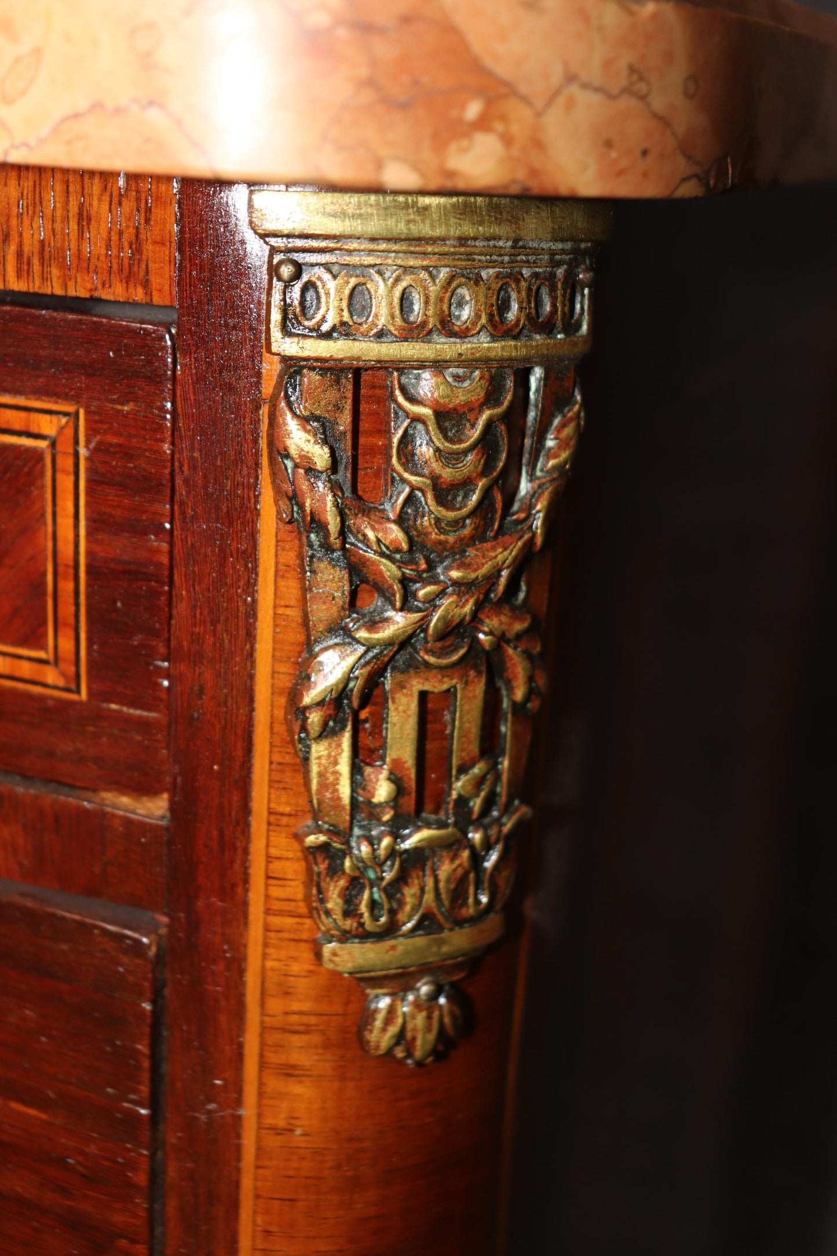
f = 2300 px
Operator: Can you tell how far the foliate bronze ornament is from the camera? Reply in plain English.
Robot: The camera is separated from the foliate bronze ornament by 41.3 cm.
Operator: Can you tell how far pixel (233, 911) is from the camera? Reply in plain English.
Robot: The camera is separated from pixel (233, 911) by 44.3 cm.
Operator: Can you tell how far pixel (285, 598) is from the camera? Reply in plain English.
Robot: The camera is separated from pixel (285, 598) by 42.1 cm.
